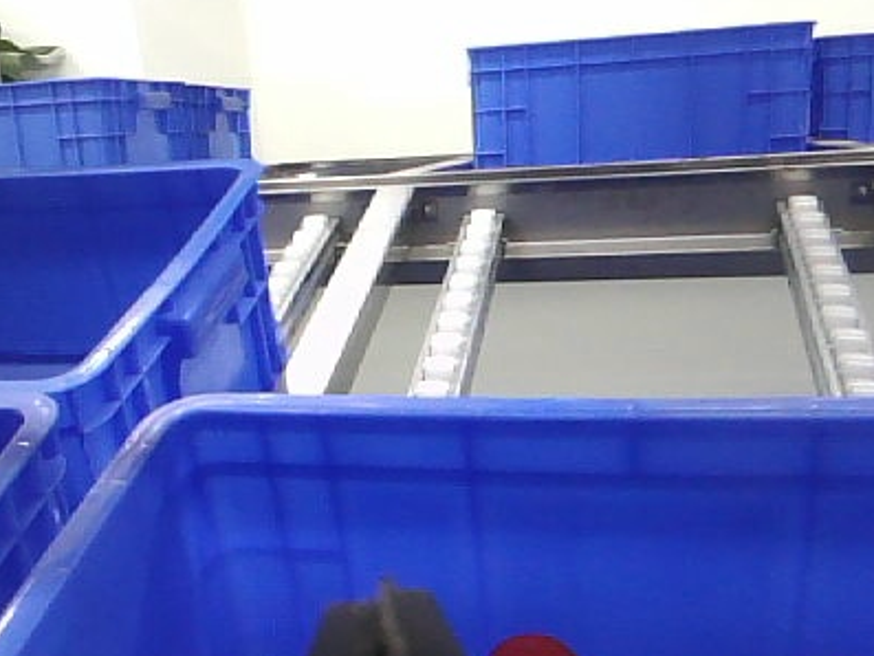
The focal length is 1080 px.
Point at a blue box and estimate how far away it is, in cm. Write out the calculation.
Position in the image: (701, 93)
Edge pixels: (475, 106), (809, 86)
Apparent span = sqrt((809 - 475)**2 + (106 - 86)**2) = 335 px
Actual span ~ 42.4 cm
Depth = focal length * actual span / apparent span = 1080 * 42.4 / 335 = 136.7 cm
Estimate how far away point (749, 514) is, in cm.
45.7
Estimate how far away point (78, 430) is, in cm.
52.9
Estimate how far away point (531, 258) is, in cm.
111.5
